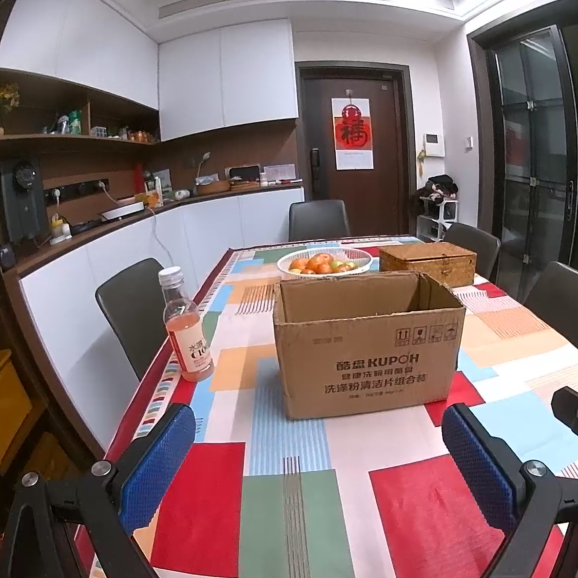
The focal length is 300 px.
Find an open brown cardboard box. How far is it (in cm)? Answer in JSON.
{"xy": [366, 350], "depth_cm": 34.3}
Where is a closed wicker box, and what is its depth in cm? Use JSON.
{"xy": [427, 264], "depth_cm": 71.3}
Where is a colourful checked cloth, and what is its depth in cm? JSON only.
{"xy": [293, 496], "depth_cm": 29.1}
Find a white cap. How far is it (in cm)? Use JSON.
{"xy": [170, 276], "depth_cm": 41.1}
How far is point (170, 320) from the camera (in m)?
0.436
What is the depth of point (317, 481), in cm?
30.8
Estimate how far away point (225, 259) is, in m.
1.190
